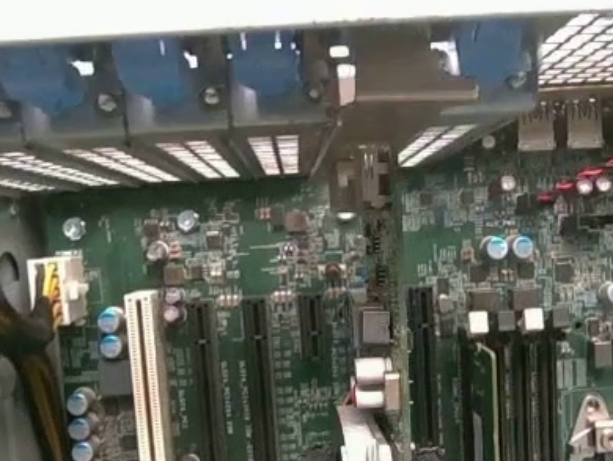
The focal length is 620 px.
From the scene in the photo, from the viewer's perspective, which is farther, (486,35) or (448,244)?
(448,244)

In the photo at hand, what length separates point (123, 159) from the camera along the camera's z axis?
0.527 ft

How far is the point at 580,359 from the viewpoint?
0.766 feet

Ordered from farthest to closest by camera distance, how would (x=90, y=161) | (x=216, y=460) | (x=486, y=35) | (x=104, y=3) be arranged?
(x=216, y=460) > (x=90, y=161) > (x=486, y=35) > (x=104, y=3)

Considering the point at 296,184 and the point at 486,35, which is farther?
the point at 296,184

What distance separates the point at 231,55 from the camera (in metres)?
0.11

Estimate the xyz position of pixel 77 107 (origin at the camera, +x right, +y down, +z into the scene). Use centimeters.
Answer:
(-4.4, -2.4, 12.4)

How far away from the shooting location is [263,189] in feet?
0.77

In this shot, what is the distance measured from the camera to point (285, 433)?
23.2cm

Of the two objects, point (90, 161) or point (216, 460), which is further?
point (216, 460)

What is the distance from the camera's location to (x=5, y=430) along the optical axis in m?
0.20

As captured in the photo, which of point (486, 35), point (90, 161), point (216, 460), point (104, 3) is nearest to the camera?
point (104, 3)

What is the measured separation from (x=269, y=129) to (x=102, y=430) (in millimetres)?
155

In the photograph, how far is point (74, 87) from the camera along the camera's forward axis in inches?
4.65

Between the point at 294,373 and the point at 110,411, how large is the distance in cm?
7.1

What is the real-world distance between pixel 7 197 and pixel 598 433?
0.23 meters

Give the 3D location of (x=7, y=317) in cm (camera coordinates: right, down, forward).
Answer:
(-8.0, 2.3, 16.8)

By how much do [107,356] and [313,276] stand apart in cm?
8.1

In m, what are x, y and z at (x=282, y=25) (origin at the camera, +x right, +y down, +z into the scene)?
(-0.003, -0.027, 0.084)

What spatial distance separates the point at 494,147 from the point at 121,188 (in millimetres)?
138

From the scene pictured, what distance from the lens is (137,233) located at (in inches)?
9.20

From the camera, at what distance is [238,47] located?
11.2 centimetres

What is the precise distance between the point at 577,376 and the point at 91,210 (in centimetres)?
19.6
